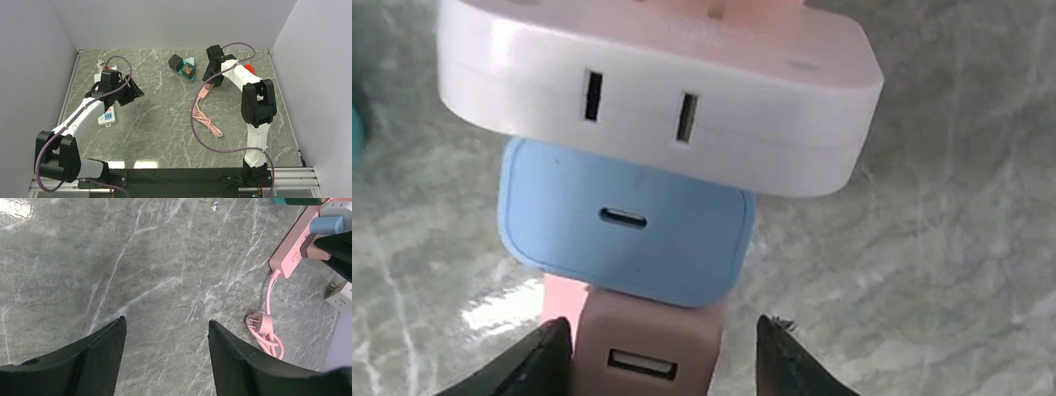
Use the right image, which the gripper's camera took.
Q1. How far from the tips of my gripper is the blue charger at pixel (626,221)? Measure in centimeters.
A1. 4.0 cm

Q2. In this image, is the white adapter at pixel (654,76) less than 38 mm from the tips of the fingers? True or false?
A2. false

